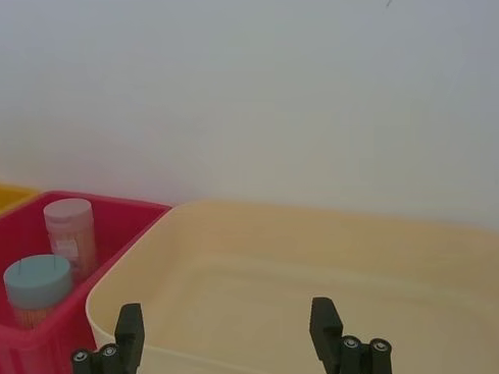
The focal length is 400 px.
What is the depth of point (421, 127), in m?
0.381
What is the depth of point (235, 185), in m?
0.463
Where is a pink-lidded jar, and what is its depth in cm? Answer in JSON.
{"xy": [69, 216], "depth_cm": 41.0}
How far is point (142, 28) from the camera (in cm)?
41.7
